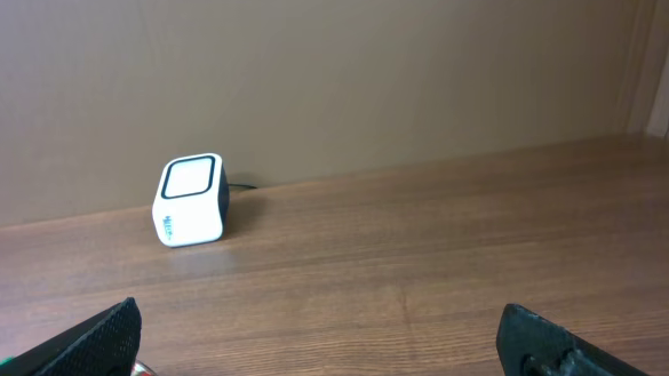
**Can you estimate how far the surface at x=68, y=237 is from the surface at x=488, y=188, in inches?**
I'd say 25.4 inches.

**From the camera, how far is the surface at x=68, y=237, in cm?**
56.5 centimeters, roughly.

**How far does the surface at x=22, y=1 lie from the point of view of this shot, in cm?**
The depth is 49.3 centimeters.

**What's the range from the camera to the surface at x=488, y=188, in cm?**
It's 53.4 centimeters away.

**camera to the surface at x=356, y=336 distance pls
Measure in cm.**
It's 32.6 centimeters away.

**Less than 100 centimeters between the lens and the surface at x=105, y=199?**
Yep

